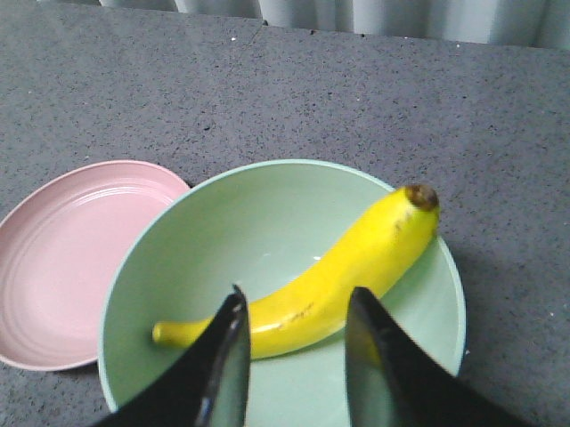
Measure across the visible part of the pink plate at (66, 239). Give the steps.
Real size ≈ 19.4 cm
Opposite edges: (8, 363), (119, 160)
Size in the image = √((119 − 8)² + (363 − 160)²) = 231 px
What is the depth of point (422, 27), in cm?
54.0
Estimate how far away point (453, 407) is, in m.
0.066
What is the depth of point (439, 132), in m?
0.422
